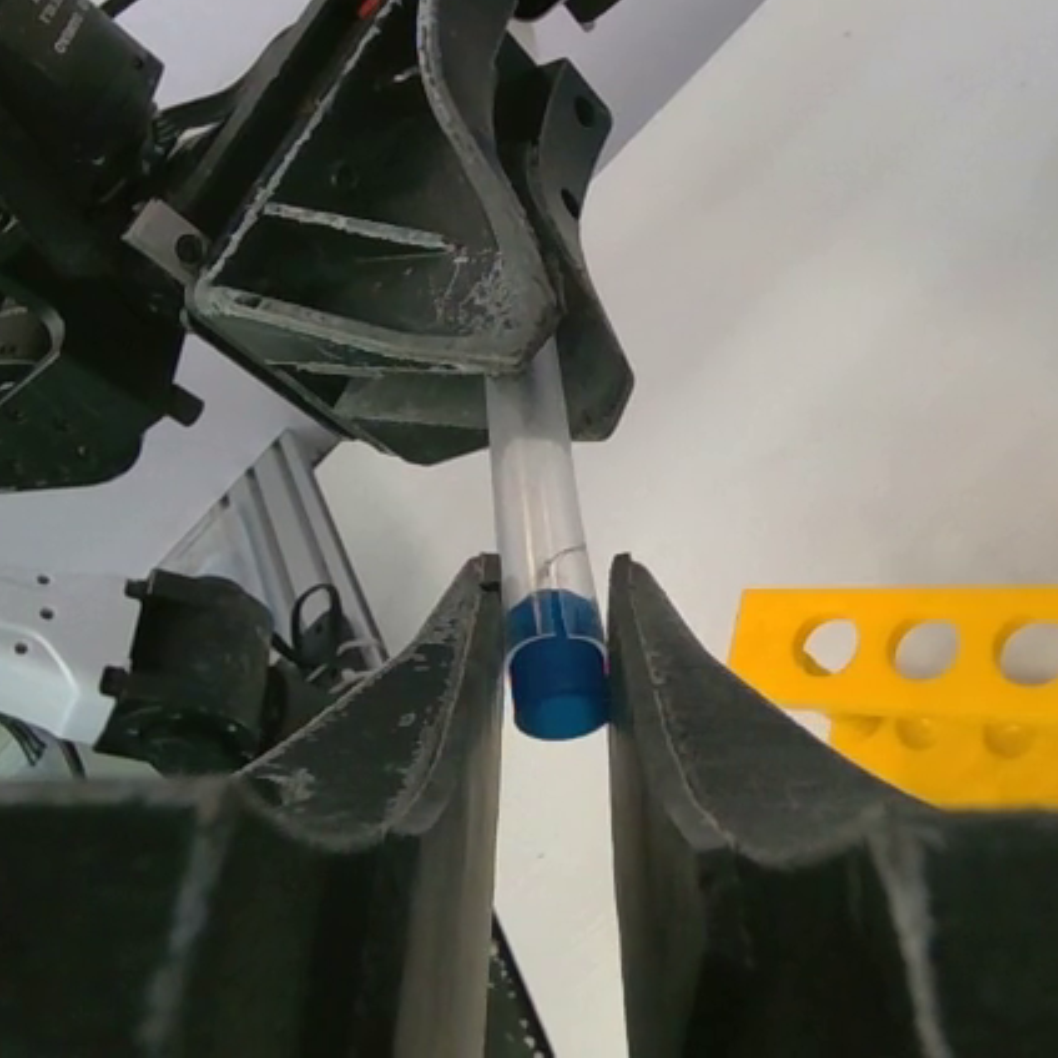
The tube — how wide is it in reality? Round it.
I'd say 1 centimeter.
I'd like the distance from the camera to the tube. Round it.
Roughly 13 centimeters.
